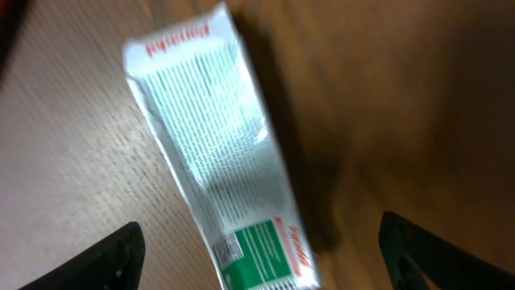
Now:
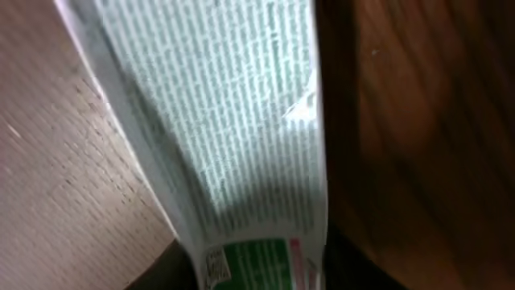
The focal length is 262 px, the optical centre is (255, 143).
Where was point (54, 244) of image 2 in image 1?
[128, 218]
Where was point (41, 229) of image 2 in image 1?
[122, 206]
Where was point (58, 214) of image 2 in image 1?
[137, 196]
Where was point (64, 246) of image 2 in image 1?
[135, 220]
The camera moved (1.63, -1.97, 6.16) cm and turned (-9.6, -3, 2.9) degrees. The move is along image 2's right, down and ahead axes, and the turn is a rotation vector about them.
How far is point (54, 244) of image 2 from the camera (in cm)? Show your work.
Match in image 1: (128, 218)
Lens distortion: small
Corrected for the turn = (128, 218) rotated by (9.6, 3, -2.9) degrees = (151, 177)
Shift in x = 151 - 54 = 97 px
Pixels from centre = 151 - 255 = -104 px
Depth = (focal length · move right - pixels from centre · move ahead) / shift = (262 · 1.63 - (-104) · 6.16) / 97 = (427.06 - (-640.64)) / 97 = 1067.7 / 97 = 11.0 cm
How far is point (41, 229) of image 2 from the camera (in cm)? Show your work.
Match in image 1: (122, 206)
Lens distortion: small
Corrected for the turn = (122, 206) rotated by (9.6, 3, -2.9) degrees = (144, 166)
Shift in x = 144 - 41 = 103 px
Pixels from centre = 144 - 255 = -111 px
Depth = (focal length · move right - pixels from centre · move ahead) / shift = (262 · 1.63 - (-111) · 6.16) / 103 = (427.06 - (-683.76)) / 103 = 1110.82 / 103 = 10.8 cm
